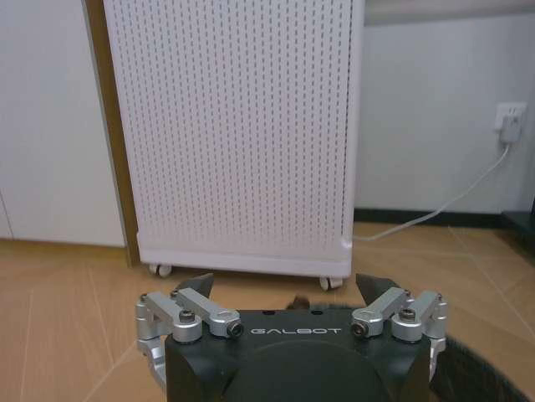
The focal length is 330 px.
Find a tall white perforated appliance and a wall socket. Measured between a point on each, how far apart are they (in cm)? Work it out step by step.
Tall white perforated appliance: pixel (238, 90), depth ≈ 71.0 cm
Wall socket: pixel (515, 109), depth ≈ 105.9 cm
Difference across the image ≈ 87.3 cm
Depth difference = 105.9 - 71.0 = 34.9 cm
Distance = √(difference across the image² + depth difference²) = √(87.3² + 34.9²) = 94.0 cm
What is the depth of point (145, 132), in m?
0.788
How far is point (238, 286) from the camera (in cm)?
88.4
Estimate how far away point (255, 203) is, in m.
0.784
